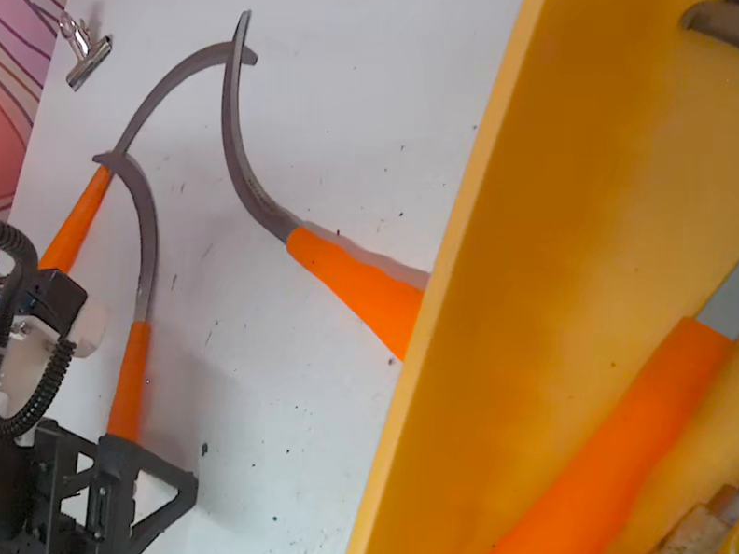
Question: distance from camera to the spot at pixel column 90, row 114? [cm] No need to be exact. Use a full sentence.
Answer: Seen from the camera, the spot at pixel column 90, row 114 lies at a depth of 54 cm.

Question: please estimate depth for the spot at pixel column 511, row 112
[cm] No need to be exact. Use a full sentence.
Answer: Looking through the camera, the spot at pixel column 511, row 112 is about 22 cm away.

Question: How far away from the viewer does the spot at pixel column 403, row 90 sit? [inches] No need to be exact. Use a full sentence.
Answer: In camera coordinates, the spot at pixel column 403, row 90 has a depth of 13 in.

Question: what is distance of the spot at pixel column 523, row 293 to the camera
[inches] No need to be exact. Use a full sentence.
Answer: Measured from the camera, the spot at pixel column 523, row 293 is 9 in away.

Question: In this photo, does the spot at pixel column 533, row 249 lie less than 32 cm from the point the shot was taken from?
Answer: Yes.

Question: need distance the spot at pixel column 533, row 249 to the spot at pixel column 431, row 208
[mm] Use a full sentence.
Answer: Taking depth into account, the spot at pixel column 533, row 249 and the spot at pixel column 431, row 208 are 81 mm apart.

